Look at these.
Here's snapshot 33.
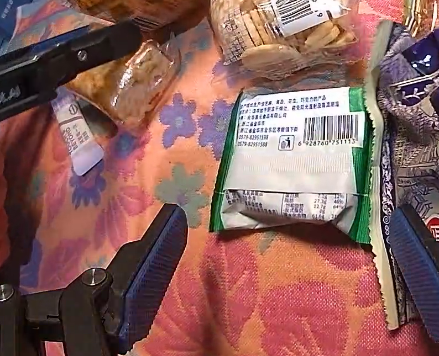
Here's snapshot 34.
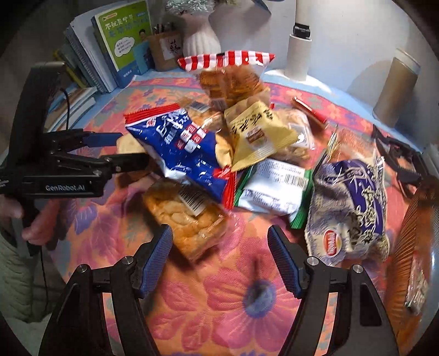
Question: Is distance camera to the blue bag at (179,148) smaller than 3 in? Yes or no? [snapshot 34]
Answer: no

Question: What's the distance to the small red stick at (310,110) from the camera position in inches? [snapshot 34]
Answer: 7.4 in or so.

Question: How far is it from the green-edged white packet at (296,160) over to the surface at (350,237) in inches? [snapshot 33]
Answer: Around 1.5 in.

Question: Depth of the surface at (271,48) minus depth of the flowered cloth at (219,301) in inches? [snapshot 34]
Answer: The gap is 7.0 in.

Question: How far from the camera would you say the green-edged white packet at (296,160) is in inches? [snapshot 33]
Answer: It's roughly 5.1 in from the lens.

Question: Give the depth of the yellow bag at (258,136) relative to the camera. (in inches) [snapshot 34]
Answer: The depth is 5.2 in.

